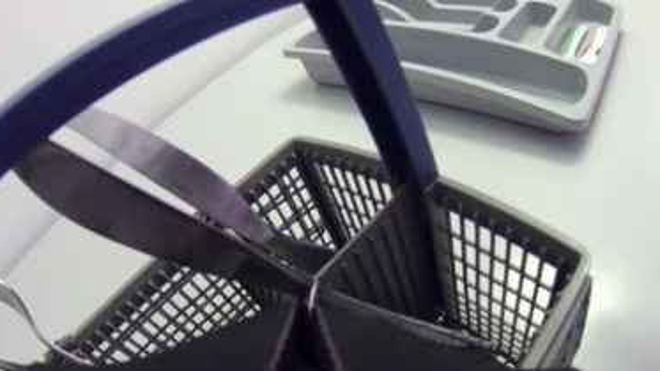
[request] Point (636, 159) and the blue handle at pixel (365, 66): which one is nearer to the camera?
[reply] the blue handle at pixel (365, 66)
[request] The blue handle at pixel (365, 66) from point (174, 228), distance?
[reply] 6.9 centimetres
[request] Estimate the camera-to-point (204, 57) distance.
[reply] 65.4 centimetres
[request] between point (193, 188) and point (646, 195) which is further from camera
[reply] point (646, 195)
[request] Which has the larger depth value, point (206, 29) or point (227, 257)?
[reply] point (227, 257)
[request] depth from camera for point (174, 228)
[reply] 10.0 centimetres
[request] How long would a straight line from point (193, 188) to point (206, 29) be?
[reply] 10.7 centimetres
